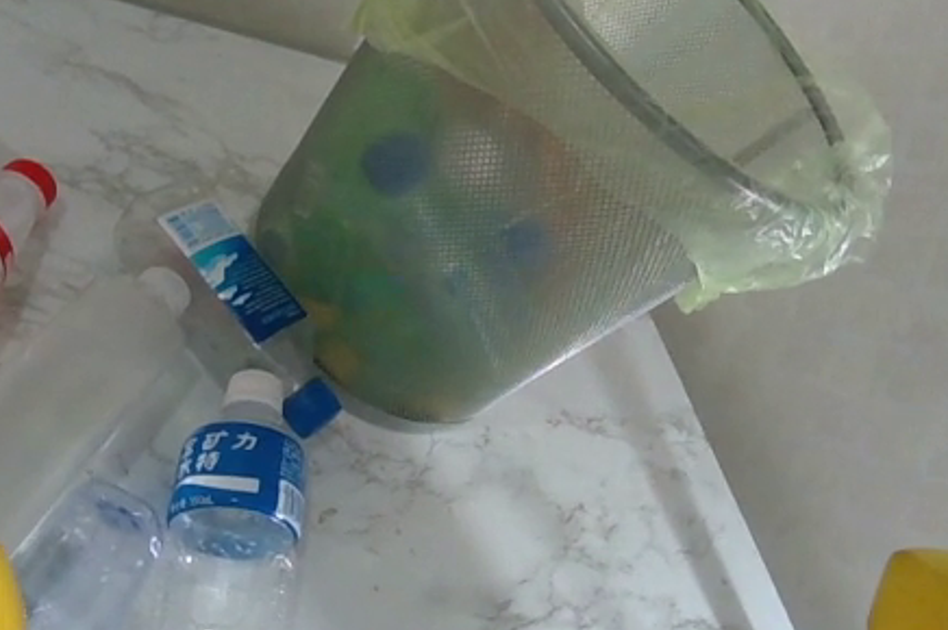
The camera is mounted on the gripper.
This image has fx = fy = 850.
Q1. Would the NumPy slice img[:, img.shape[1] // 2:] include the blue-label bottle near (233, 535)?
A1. No

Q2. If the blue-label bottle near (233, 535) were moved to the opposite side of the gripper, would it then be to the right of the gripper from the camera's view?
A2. Yes

